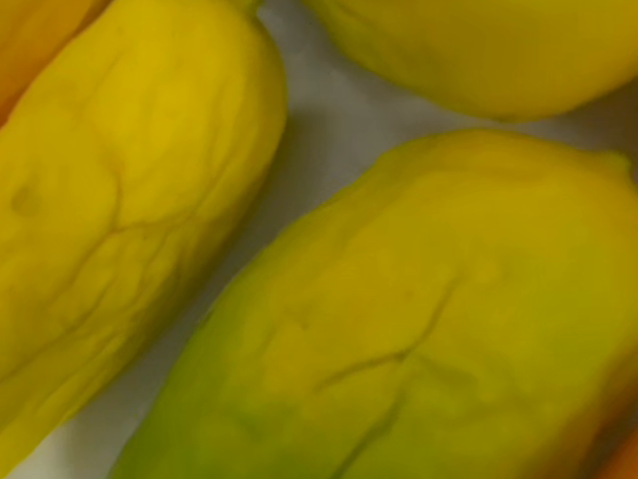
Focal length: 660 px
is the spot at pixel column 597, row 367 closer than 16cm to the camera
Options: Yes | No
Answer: Yes
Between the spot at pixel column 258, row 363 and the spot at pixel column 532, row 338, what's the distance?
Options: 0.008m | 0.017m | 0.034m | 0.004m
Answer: 0.034m
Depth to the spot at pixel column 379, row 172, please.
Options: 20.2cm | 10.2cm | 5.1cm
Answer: 10.2cm
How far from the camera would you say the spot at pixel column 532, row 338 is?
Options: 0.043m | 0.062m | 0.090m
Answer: 0.090m
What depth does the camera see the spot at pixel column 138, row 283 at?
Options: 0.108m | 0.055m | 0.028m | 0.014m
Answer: 0.108m
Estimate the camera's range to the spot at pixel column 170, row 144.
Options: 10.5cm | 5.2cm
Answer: 10.5cm
